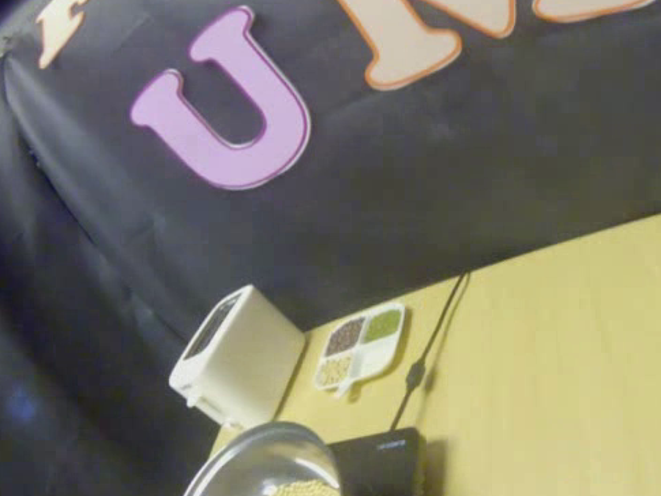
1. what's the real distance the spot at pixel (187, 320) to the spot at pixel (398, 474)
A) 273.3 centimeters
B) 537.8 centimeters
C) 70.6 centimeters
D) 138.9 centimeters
C)
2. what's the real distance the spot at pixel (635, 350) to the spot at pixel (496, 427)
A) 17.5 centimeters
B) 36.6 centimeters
A)
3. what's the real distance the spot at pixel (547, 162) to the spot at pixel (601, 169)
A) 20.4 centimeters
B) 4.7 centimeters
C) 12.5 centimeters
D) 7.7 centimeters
D)
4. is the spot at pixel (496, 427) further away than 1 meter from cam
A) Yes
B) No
B)
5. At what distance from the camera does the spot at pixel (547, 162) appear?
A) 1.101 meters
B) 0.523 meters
B)
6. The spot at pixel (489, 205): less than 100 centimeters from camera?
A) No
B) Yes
B)
